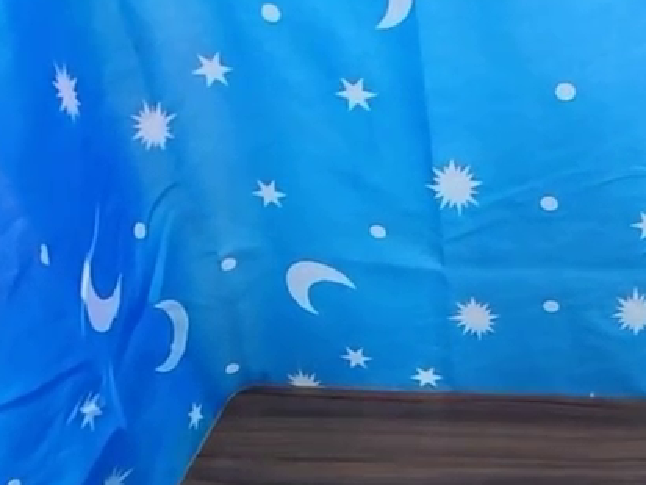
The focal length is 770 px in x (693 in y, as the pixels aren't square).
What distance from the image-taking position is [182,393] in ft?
2.483

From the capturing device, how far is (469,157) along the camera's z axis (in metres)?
0.595

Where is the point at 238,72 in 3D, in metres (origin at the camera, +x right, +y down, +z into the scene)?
(-0.062, -0.148, 0.639)

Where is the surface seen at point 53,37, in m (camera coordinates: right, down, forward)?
(-0.163, -0.142, 0.531)

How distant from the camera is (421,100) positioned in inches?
22.91

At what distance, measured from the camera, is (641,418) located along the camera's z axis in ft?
2.239

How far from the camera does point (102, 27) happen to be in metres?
0.588

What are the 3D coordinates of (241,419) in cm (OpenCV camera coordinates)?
(-8.0, 20.4, 82.6)

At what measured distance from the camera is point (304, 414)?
2.649 feet

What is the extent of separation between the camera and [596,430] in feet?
2.243

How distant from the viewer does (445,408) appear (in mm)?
762

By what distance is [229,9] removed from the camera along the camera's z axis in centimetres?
60.7
